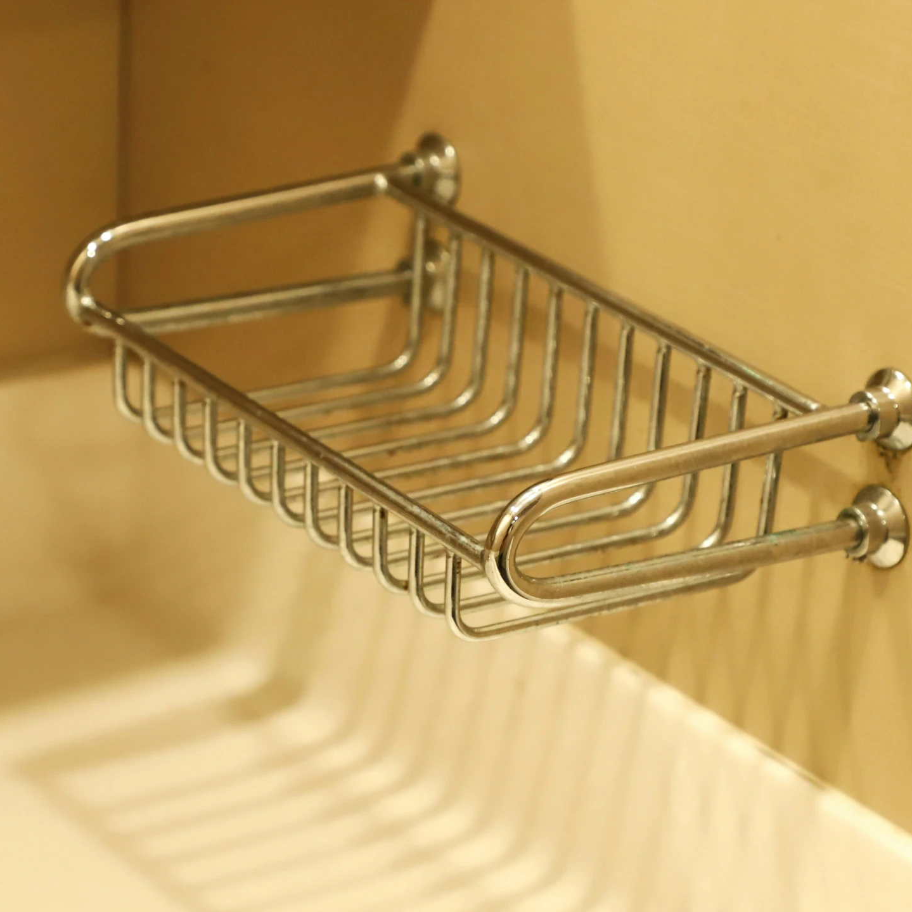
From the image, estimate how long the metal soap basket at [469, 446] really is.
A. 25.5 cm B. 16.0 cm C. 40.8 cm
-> B
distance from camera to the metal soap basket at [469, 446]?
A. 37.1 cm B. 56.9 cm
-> B
